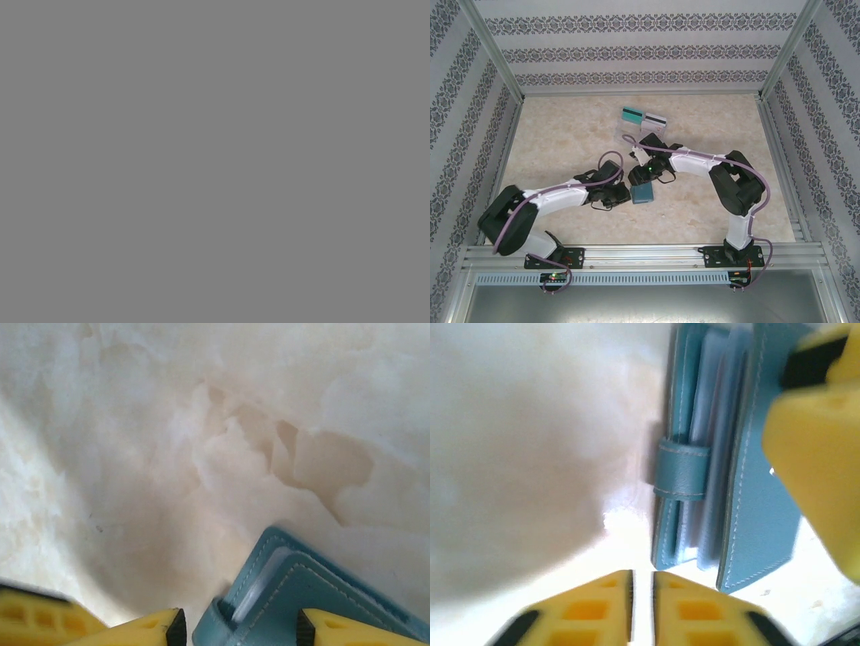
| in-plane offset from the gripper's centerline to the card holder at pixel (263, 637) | 0.3 inches right, 0.2 inches down |
